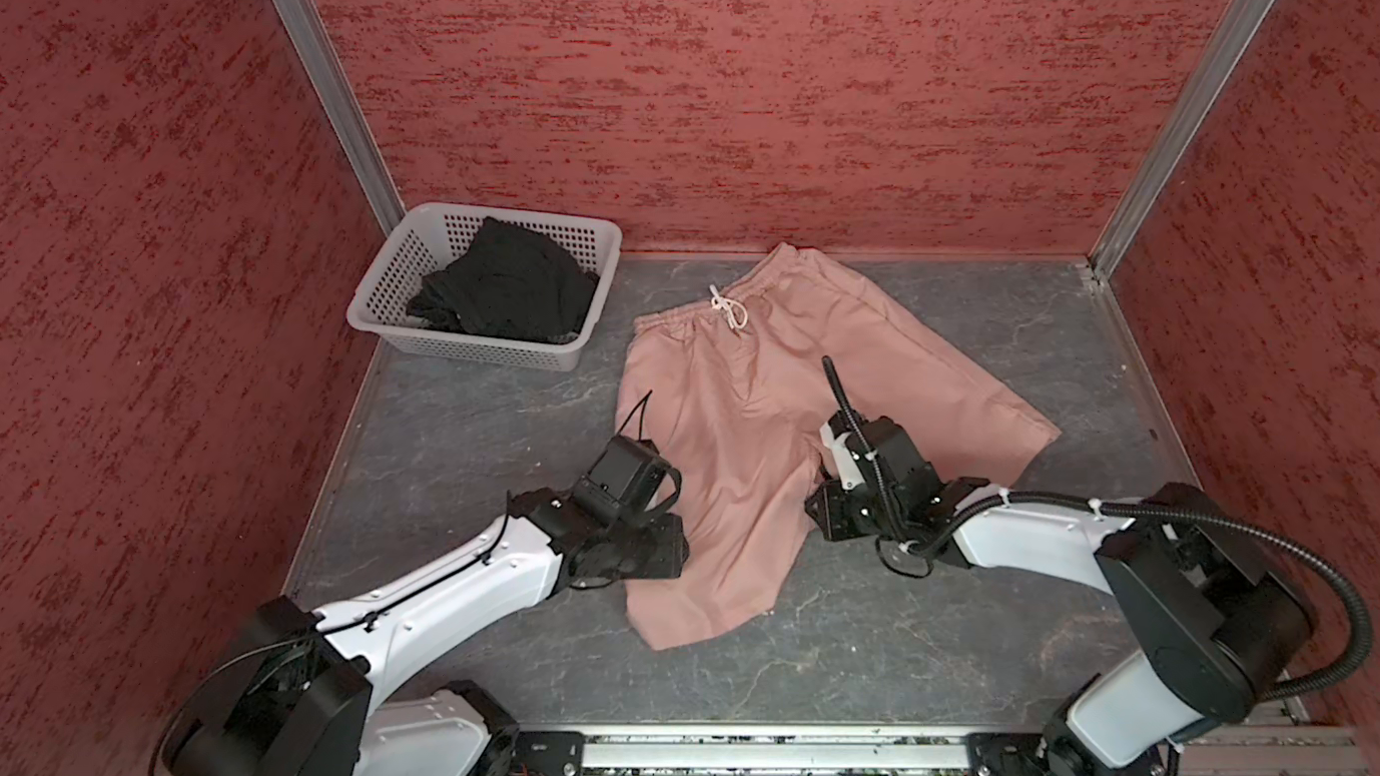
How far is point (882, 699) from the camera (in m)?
0.804
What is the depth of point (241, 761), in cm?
42.3
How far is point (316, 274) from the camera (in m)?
0.999
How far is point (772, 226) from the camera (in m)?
1.225
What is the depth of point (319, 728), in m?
0.408
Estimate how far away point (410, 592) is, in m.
0.492
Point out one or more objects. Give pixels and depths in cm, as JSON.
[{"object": "white plastic basket", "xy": [385, 298], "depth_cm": 108.1}, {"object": "black shorts", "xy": [489, 287], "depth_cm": 108.0}]
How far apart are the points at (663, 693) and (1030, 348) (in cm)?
73.0
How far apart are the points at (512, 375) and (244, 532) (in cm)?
37.5
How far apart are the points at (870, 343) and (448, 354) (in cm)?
63.4
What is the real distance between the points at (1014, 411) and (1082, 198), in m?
0.397
